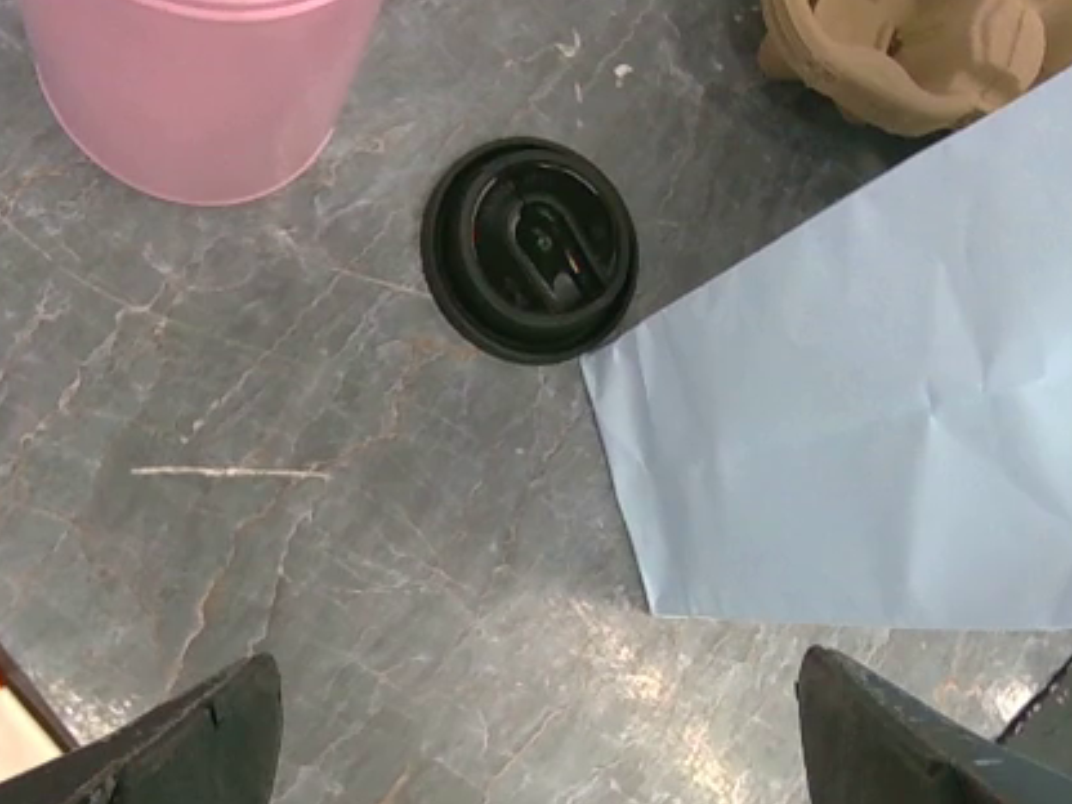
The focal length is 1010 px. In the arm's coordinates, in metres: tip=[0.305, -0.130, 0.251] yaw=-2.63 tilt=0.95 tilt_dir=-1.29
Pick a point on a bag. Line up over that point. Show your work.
Bag: at (972, 413)
Where the gripper would land: (347, 618)
Offset right in the picture: about 0.117 m
Offset up in the picture: about 0.050 m
Picture right, in the arm's axes = (cos(yaw), sin(yaw)) = (cos(-2.63), sin(-2.63)) = (-0.872, -0.490)
Picture up, in the arm's axes = (-sin(yaw), cos(yaw)) = (0.490, -0.872)
Move = offset right * picture right + offset up * picture up = 0.117 * (-0.872, -0.490) + 0.050 * (0.490, -0.872) = (-0.078, -0.101) m
Goal = tip + move = (0.305, -0.130) + (-0.078, -0.101) = (0.227, -0.231) m
Distance to move = sqrt((-0.078)^2 + (-0.101)^2) = 0.128 m
Lined up before moving (within 0.02 m)? 0.128 >= 0.02, so no
